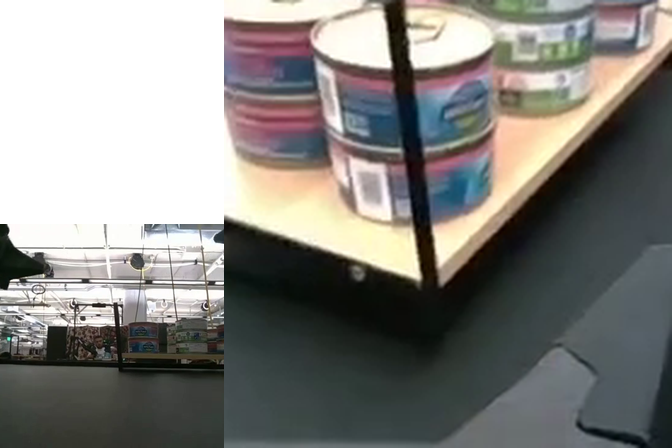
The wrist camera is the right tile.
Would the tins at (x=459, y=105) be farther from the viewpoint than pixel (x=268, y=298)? No
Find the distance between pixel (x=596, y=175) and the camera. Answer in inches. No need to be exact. Approximately 21 in.
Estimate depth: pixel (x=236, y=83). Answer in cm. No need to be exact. Approximately 43 cm.
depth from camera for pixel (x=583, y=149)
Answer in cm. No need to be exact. That's 55 cm.
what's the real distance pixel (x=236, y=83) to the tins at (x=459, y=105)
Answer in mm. About 123 mm, straight-line.
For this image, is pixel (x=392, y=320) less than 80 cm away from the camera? Yes
